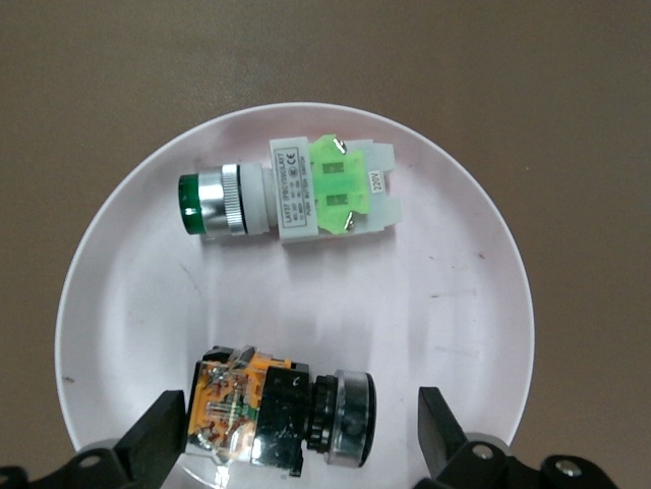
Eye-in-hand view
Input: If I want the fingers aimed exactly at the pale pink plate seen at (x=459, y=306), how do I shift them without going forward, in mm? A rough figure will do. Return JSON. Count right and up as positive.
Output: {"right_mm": 69, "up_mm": 35}
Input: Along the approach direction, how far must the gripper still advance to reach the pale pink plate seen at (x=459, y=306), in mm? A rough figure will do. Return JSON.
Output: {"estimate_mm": 17}
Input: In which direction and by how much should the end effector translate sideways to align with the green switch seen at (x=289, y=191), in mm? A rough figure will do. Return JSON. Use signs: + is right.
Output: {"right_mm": -4}
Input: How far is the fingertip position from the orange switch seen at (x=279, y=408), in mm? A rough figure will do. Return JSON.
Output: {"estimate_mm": 26}
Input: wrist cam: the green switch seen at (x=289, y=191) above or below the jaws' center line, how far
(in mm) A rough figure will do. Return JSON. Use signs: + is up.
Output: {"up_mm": 85}
